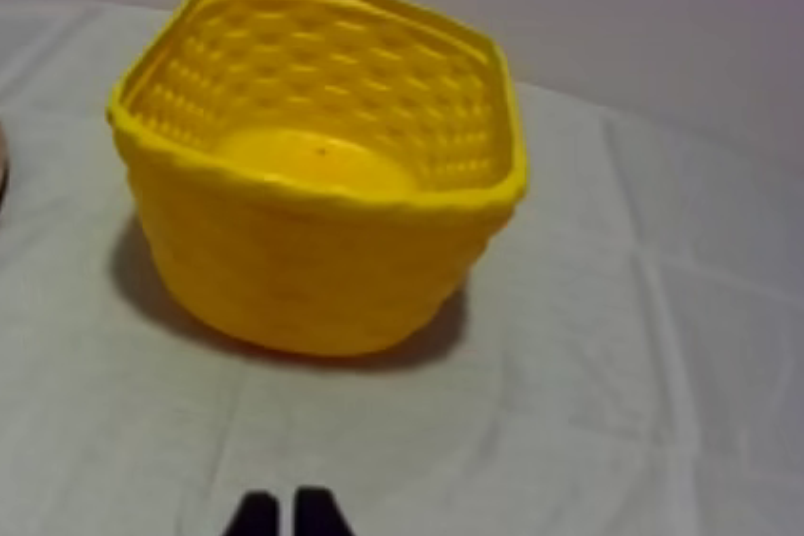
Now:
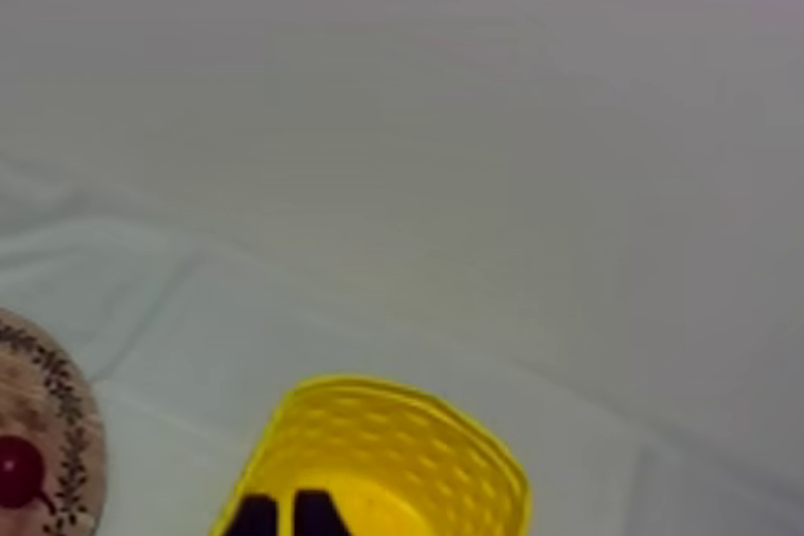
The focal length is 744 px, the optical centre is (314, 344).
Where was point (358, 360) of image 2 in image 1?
hidden
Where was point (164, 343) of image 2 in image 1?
[63, 71]
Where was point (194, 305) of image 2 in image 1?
[92, 45]
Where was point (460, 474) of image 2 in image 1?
[415, 81]
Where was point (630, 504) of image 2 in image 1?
[611, 158]
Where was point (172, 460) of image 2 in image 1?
[83, 148]
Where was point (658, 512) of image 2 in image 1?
[644, 166]
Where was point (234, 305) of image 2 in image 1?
[134, 40]
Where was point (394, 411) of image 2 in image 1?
[324, 23]
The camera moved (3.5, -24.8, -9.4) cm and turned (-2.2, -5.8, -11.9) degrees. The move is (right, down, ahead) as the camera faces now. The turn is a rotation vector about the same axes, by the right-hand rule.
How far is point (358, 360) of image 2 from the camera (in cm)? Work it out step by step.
In image 1: hidden, so can't triangulate
Depth ~ 63.0 cm
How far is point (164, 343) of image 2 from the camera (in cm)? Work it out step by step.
In image 1: (63, 71)
Lens distortion: too large to triangulate
Depth ~ 59.7 cm
